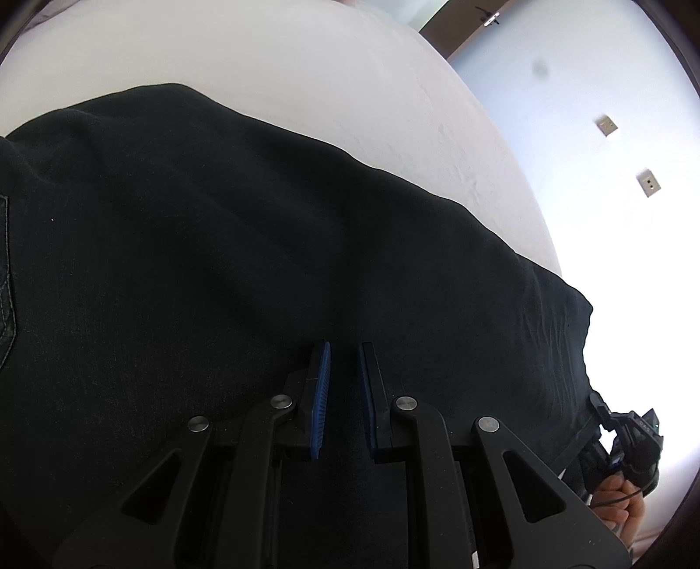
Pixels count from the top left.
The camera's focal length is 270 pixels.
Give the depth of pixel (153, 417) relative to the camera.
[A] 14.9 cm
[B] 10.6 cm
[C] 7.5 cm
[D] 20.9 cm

C

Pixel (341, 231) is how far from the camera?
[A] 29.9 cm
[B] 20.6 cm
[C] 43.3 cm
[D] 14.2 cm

D

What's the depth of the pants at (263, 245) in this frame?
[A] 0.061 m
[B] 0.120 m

B

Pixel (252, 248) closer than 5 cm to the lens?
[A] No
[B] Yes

A

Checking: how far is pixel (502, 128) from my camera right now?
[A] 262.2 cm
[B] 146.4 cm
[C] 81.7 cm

B

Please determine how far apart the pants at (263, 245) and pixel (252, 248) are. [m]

0.006 m.

